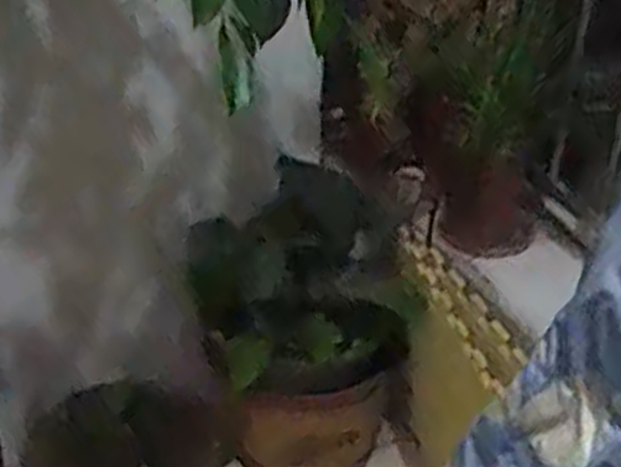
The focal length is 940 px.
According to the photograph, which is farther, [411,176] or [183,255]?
[183,255]

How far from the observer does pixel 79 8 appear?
122.9 cm

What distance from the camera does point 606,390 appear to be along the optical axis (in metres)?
0.432

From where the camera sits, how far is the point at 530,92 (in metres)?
1.421

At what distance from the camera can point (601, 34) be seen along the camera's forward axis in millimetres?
1365

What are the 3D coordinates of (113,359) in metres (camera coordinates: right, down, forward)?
(-0.352, 0.225, 1.666)

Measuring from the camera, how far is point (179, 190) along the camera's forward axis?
153.0 cm

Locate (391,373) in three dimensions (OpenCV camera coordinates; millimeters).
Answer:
(136, 234, 1568)

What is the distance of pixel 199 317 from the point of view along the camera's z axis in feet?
5.342

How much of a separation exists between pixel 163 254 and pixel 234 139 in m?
0.265

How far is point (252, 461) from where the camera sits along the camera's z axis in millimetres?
1629

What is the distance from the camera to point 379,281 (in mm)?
1512

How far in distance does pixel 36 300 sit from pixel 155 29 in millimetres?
550

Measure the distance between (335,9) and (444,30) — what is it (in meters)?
0.170

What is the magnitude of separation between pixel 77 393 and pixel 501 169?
826 millimetres

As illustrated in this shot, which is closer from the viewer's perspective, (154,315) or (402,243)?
(402,243)

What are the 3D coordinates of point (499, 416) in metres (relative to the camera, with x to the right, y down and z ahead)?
(0.096, 0.093, 0.475)

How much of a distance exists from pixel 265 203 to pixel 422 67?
0.327 metres

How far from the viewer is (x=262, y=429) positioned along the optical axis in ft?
5.207

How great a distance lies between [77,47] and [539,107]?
2.196 ft
